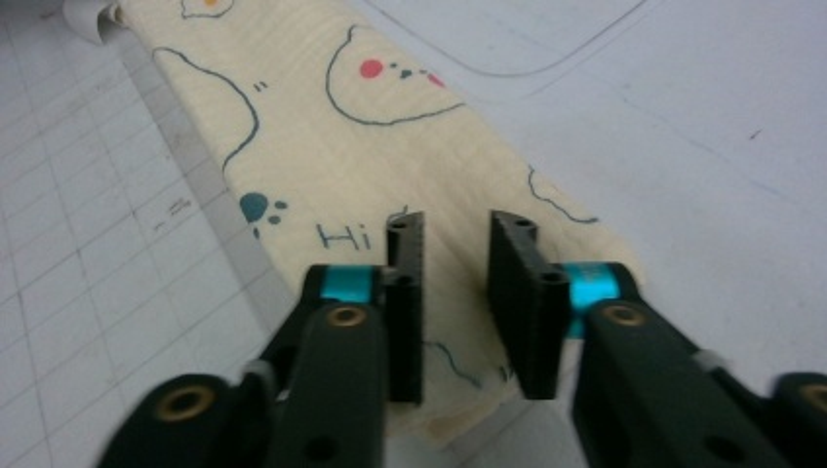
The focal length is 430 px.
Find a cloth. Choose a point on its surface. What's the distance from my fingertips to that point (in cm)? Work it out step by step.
Where the fingertips would meet: at (446, 258), depth: about 11.2 cm
Cloth: at (348, 143), depth: about 11.5 cm
Ahead = object depth - fingertip depth = 11.5 - 11.2 = 0.3 cm
Right of the fingertips: about -2.6 cm
Down from the fingertips: about -3.1 cm
Straight-line distance = sqrt(ahead^2 + right^2 + down^2) = sqrt(0.3^2 + (-2.6)^2 + (-3.1)^2) = 4.1 cm
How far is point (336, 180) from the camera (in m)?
0.108
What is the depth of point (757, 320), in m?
0.099
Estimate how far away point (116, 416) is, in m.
0.122
